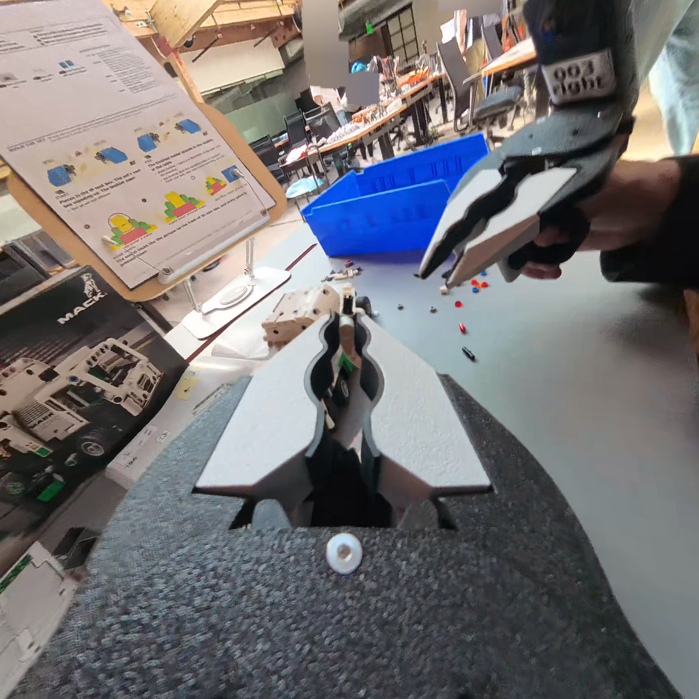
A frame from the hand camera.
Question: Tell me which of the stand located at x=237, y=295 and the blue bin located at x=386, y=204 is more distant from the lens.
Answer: The more distant is the stand.

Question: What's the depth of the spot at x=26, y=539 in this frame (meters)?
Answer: 0.309 m, roughly.

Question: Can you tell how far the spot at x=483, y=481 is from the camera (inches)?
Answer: Depth: 2.6 in.

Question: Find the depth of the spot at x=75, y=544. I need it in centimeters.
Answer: 26.6 cm or so.

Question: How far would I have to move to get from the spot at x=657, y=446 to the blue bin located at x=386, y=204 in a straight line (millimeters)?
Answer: About 420 mm.

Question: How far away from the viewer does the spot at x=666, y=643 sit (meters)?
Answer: About 0.134 m from the camera.

